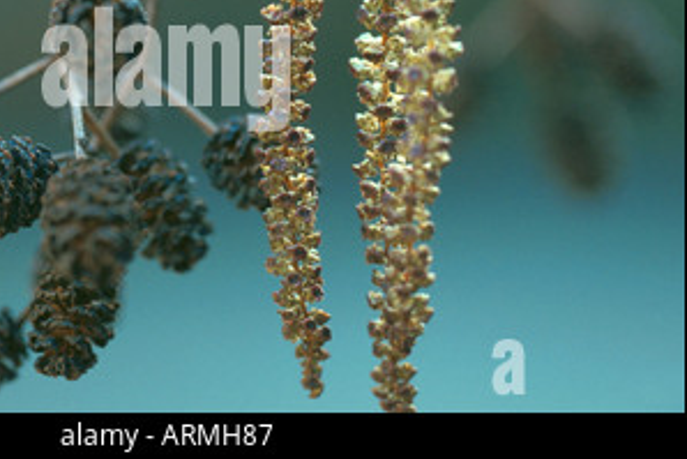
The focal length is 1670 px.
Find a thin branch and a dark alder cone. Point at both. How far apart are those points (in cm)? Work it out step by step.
Thin branch: at (14, 79), depth ≈ 23.3 cm
Dark alder cone: at (88, 222), depth ≈ 20.0 cm
Gap across the image ≈ 2.1 cm
Depth gap = 23.3 − 20.0 = 3.3 cm
Total distance = √(gap across the image² + depth gap²) = √(2.1² + 3.3²) = 3.9 cm
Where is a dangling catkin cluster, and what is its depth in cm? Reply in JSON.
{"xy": [402, 146], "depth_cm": 20.3}
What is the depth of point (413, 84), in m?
0.199
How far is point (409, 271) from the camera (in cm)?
20.3
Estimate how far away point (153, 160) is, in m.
0.228
